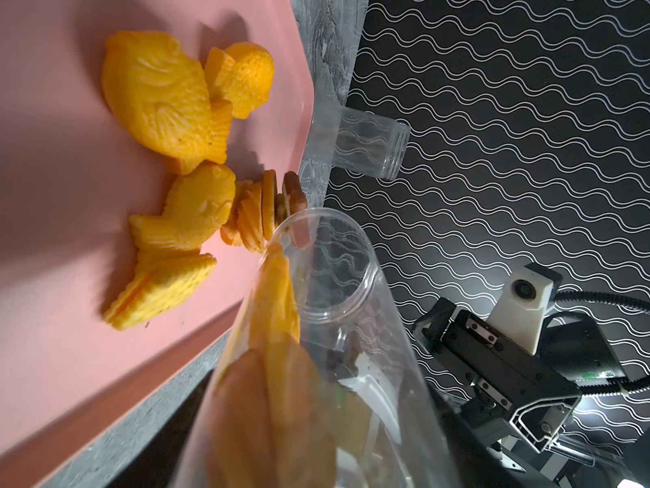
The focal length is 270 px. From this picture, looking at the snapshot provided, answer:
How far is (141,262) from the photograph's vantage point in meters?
0.11

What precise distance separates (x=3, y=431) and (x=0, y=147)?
7.9 cm

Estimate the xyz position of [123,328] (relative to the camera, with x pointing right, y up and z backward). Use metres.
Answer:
(-0.079, -0.031, -0.105)

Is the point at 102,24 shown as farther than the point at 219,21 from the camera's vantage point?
No

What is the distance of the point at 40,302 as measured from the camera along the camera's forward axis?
3.12 inches

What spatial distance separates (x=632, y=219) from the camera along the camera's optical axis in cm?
60.5

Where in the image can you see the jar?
(336,304)

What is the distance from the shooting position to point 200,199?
4.67 inches

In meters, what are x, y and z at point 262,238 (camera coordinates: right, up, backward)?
(-0.039, 0.004, -0.167)

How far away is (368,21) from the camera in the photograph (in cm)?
58.6

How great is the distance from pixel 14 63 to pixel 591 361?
0.46 meters

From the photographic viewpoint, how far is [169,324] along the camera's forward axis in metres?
0.15

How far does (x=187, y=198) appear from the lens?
11.5 centimetres

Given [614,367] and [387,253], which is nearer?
[614,367]

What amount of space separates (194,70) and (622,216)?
0.86 m

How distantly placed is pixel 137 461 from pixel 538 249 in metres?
0.80

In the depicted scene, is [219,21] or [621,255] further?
[621,255]

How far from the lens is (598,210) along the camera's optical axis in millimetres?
612

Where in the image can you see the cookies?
(269, 401)
